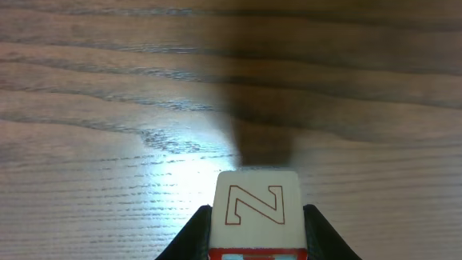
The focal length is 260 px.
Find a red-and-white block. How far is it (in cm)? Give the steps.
Pixel: (258, 246)
Edges: (211, 223), (304, 223)
Size in pixels = 304 - 211 = 93 px
Physical size ≈ 3.0 cm
Depth = focal length × physical size / size in pixels = 260 × 3.0 / 93 = 8.4 cm
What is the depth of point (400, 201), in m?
0.137
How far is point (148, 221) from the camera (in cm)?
13.9
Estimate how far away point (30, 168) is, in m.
0.128
